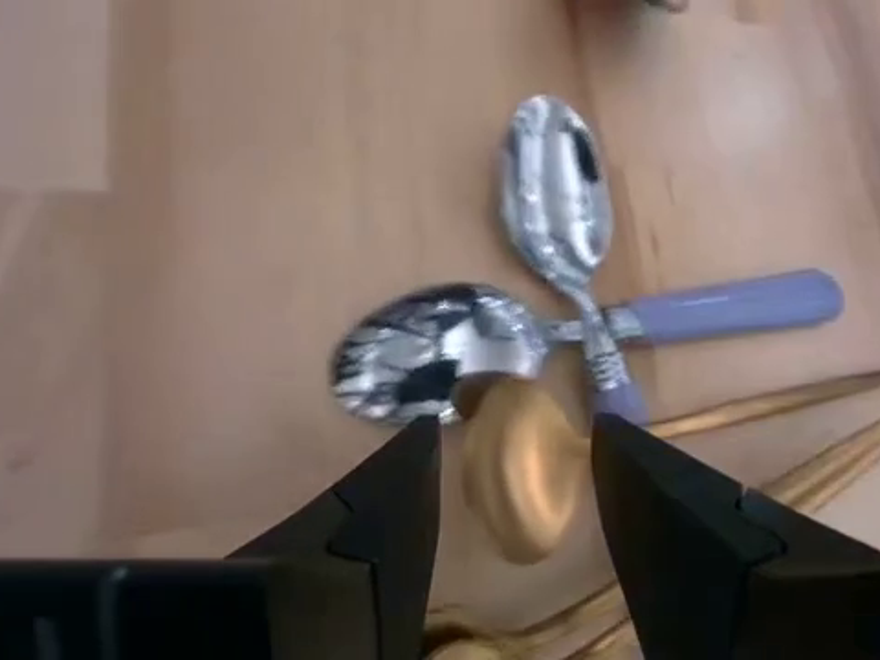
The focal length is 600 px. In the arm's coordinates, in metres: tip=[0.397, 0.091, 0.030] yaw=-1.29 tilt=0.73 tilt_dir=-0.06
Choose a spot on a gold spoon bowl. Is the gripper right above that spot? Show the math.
Gold spoon bowl: at (517, 466)
Going straight down, the gripper lands at: (489, 449)
Offset right in the image ~ 0.006 m
Offset up in the image ~ -0.004 m
Image right, in the arm's axes = (cos(yaw), sin(yaw)) = (cos(-1.29), sin(-1.29)) = (0.277, -0.961)
Image up, in the arm's axes = (-sin(yaw), cos(yaw)) = (0.961, 0.277)
Move = offset right * image right + offset up * image up = 0.006 * (0.277, -0.961) + (-0.004) * (0.961, 0.277) = (-0.002, -0.007) m
Target = tip + move = (0.397, 0.091) + (-0.002, -0.007) = (0.395, 0.084) m
Length of the move = sqrt((-0.002)**2 + (-0.007)**2) = 0.007 m
Lined up (within 0.02 m)? 0.007 < 0.02, so yes
